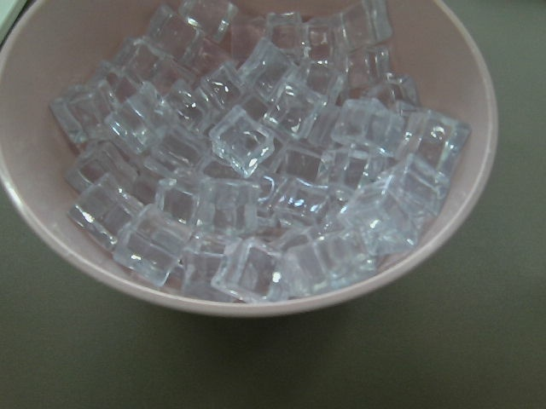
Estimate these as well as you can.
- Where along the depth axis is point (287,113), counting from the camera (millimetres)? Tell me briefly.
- 203mm from the camera.
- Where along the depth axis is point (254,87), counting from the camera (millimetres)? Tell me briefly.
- 211mm from the camera.
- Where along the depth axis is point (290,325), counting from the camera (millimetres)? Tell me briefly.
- 213mm from the camera.
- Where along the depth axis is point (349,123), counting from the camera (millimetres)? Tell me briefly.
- 188mm from the camera.
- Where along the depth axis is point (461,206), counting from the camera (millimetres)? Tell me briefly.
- 139mm from the camera.
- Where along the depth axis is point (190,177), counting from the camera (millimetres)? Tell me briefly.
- 193mm from the camera.
